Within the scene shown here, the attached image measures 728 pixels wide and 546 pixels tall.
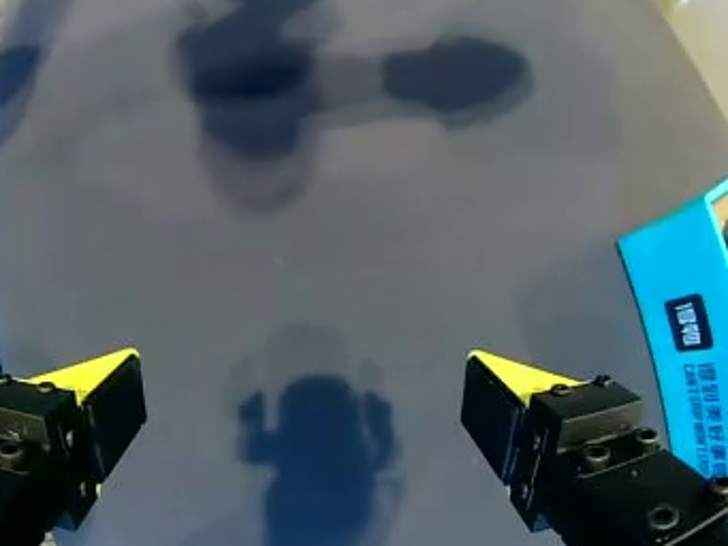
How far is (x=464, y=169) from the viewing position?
1.404 ft

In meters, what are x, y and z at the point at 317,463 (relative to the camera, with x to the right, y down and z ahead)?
(-0.036, 0.169, 0.369)

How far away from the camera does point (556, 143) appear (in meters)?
0.446

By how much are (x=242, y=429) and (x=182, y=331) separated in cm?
10.2

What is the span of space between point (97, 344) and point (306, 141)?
0.918 feet

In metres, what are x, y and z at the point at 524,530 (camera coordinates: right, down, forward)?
(0.164, 0.260, 0.376)

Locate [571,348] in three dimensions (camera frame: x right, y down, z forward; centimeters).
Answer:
(20.5, 8.1, 41.1)

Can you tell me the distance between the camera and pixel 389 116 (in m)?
0.429

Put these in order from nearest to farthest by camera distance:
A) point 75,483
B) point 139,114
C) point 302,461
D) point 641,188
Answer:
point 75,483 → point 302,461 → point 139,114 → point 641,188

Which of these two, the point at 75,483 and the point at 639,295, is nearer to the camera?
the point at 75,483

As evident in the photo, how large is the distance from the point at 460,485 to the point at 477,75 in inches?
16.40

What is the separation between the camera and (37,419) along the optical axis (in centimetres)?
6.3

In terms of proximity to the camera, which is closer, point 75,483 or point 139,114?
point 75,483

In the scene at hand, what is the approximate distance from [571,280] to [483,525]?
0.829 ft

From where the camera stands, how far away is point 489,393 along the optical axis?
0.109 metres

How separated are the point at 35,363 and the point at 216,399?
0.189 metres

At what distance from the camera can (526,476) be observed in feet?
0.285

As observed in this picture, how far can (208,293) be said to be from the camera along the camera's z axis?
382 mm

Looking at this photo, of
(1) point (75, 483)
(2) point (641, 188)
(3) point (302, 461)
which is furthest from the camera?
(2) point (641, 188)

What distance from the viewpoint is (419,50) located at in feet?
1.468

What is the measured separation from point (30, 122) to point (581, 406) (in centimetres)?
54.8

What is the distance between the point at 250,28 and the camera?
431 mm
